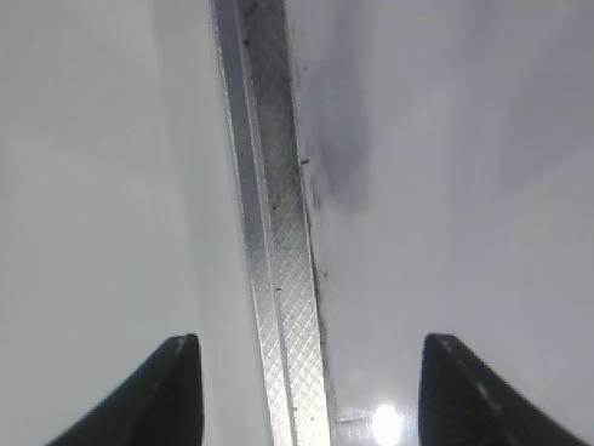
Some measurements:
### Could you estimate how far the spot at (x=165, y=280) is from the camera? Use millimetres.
approx. 166 mm

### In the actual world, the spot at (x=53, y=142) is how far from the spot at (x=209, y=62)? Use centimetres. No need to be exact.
approx. 4 cm

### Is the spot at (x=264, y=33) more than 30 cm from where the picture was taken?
no

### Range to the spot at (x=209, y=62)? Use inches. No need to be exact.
approx. 6 in

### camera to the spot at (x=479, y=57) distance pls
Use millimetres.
approx. 151 mm

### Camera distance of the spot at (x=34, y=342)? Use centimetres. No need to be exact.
approx. 17 cm

